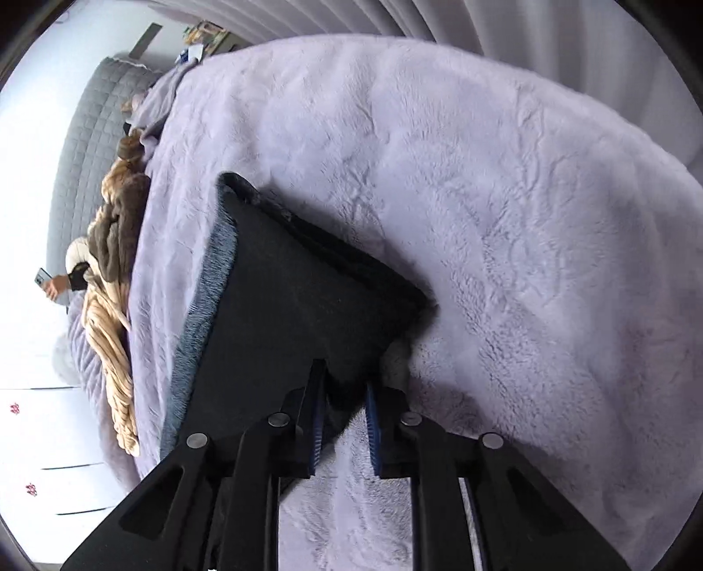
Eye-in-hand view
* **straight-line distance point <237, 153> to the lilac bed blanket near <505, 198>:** 185mm
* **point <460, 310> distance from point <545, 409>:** 48mm
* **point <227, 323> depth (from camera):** 164mm
